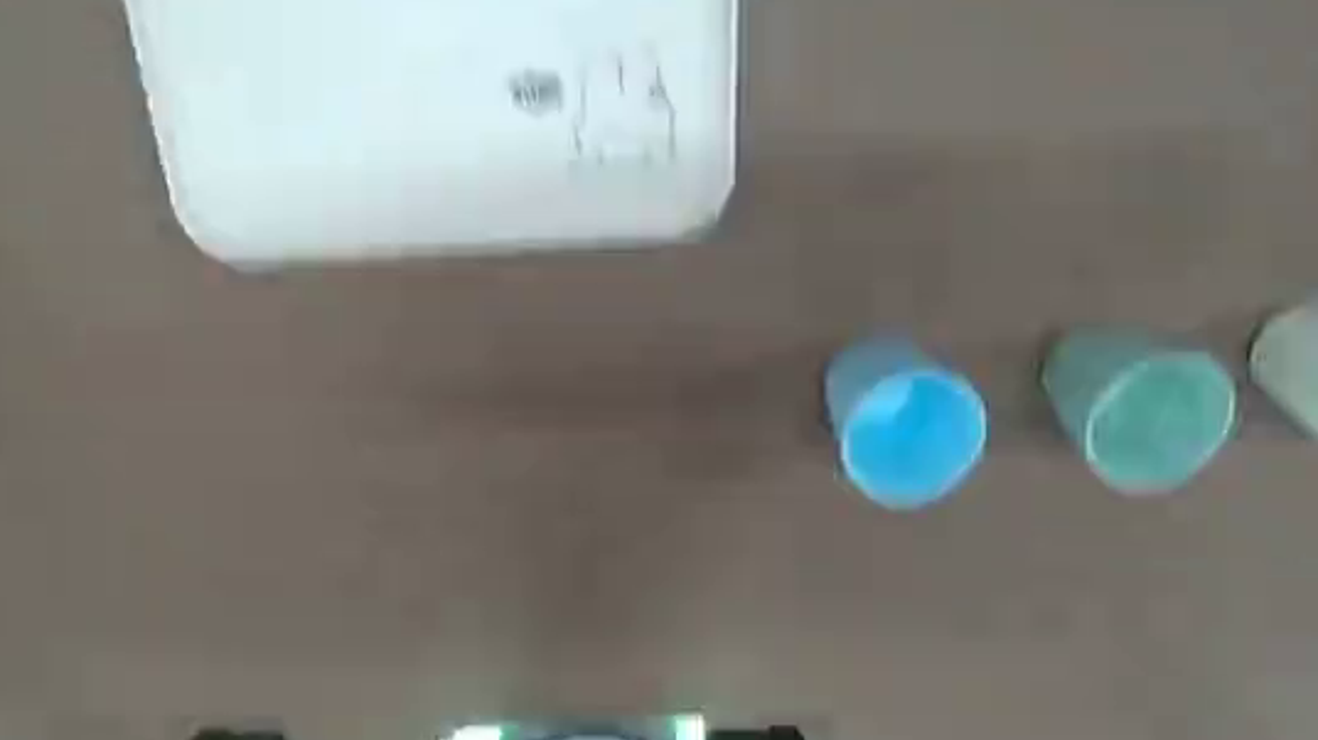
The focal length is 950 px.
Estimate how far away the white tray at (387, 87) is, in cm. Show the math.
Real span: about 31.5 cm
Edge pixels: (136, 59), (738, 59)
Apparent span = 738 - 136 = 602 px
Depth = focal length * real span / apparent span = 950 * 31.5 / 602 = 49.7 cm
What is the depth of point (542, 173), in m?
0.522
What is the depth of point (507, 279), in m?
0.549
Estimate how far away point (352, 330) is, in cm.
56.2
